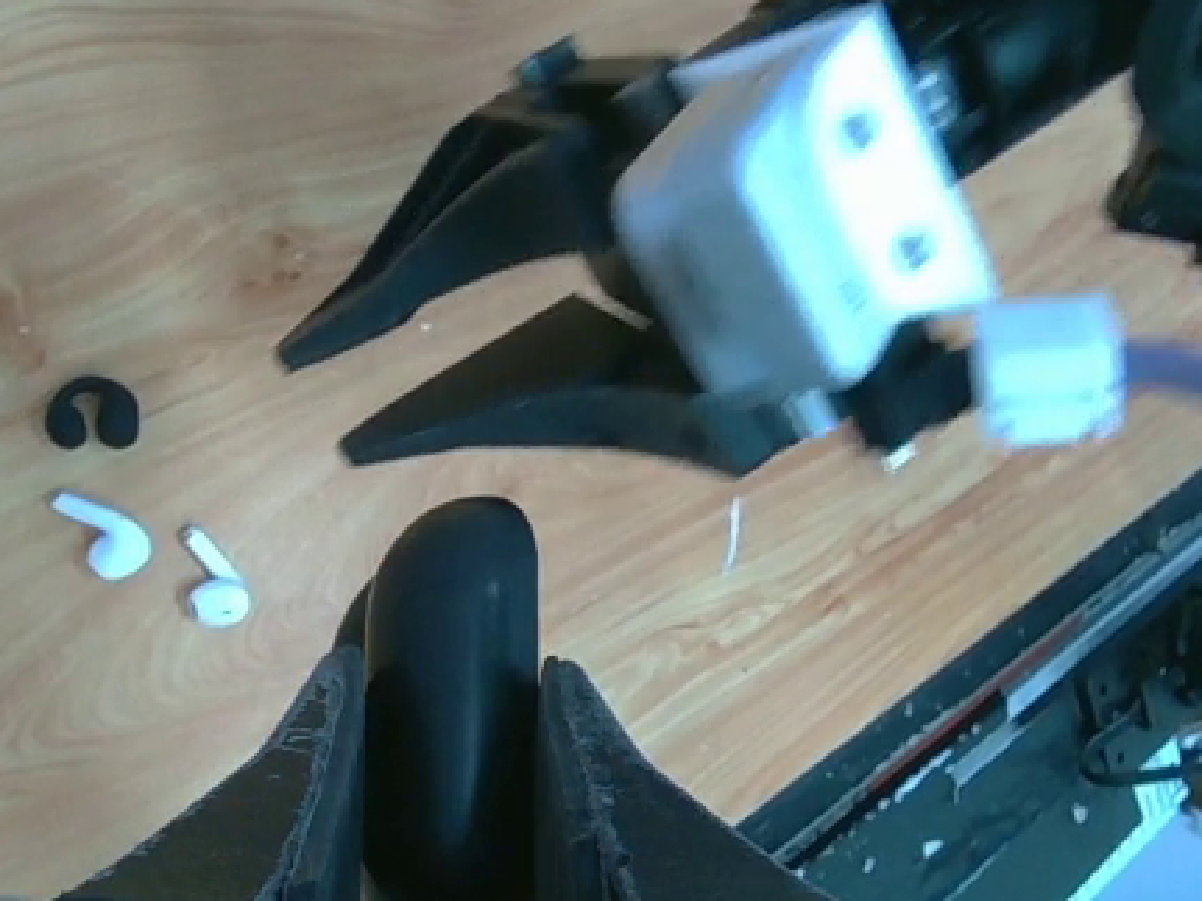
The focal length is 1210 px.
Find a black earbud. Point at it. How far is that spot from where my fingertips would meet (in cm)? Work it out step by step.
Where the fingertips would meet: pixel (456, 680), depth: about 14.9 cm
Black earbud: pixel (112, 400), depth: about 36.2 cm
Forward = object depth - fingertip depth = 36.2 - 14.9 = 21.3 cm
Right of the fingertips: about -10.5 cm
Down from the fingertips: about -5.9 cm
Distance = sqrt(forward^2 + right^2 + down^2) = sqrt(21.3^2 + (-10.5)^2 + (-5.9)^2) = 24.5 cm
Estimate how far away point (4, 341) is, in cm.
35.1
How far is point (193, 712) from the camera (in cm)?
38.3
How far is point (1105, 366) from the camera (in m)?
0.172
